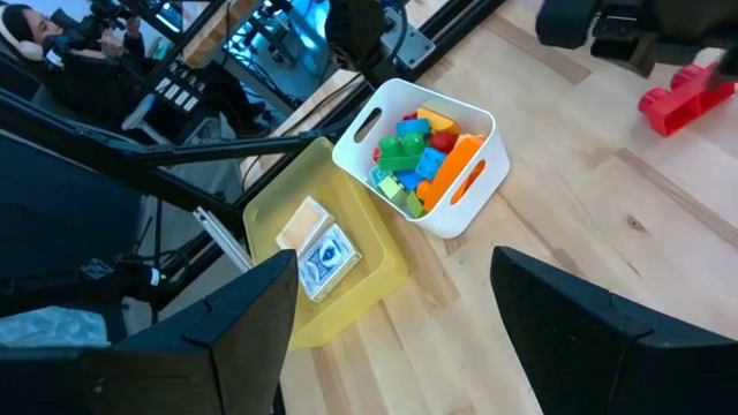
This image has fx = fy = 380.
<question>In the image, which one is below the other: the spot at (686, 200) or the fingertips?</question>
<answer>the fingertips</answer>
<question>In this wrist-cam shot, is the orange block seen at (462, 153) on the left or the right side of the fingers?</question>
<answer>right</answer>
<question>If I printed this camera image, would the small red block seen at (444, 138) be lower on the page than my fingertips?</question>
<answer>no</answer>
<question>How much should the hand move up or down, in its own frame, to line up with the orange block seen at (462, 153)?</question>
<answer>down: 1.2 in</answer>
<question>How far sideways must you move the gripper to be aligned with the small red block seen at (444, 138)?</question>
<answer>right: 3.3 in</answer>
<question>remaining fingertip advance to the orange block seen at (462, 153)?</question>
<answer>approximately 11.2 in</answer>
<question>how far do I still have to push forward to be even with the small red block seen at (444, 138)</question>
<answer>approximately 14.3 in</answer>
